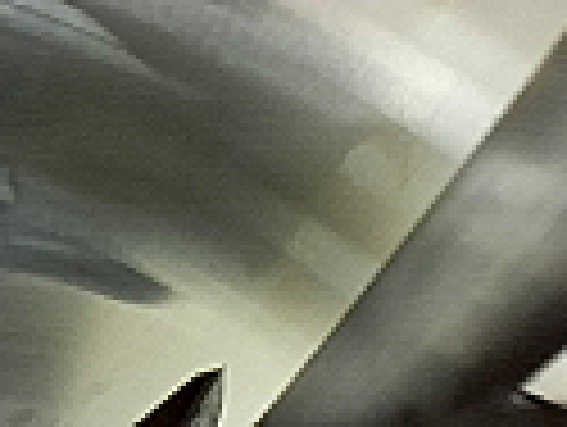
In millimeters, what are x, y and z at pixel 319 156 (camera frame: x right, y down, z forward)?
(11, -17, 119)

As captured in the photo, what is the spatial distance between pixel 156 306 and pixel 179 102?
3.24 inches

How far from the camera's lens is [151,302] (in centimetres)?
15.6

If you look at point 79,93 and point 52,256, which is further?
point 52,256

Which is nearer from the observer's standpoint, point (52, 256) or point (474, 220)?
point (474, 220)

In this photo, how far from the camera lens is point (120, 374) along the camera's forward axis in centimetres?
18.1

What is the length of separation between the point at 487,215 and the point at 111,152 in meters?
0.111

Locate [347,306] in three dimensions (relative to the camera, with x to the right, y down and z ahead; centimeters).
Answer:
(2.2, 3.3, 14.3)

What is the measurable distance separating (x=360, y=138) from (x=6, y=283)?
0.452ft

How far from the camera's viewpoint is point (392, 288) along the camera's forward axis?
132 millimetres

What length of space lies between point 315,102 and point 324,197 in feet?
0.097

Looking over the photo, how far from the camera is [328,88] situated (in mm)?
108

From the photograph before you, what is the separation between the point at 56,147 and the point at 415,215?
10.7 centimetres

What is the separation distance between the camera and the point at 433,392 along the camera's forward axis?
0.102m

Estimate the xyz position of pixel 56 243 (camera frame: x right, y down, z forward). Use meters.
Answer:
(-0.077, 0.010, 0.141)

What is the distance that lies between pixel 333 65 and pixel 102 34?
58mm

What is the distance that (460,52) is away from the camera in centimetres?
10.1

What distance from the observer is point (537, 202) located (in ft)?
0.365

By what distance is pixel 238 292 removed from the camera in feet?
0.491

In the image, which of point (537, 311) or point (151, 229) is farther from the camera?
point (151, 229)

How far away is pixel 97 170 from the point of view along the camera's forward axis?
12.5 centimetres
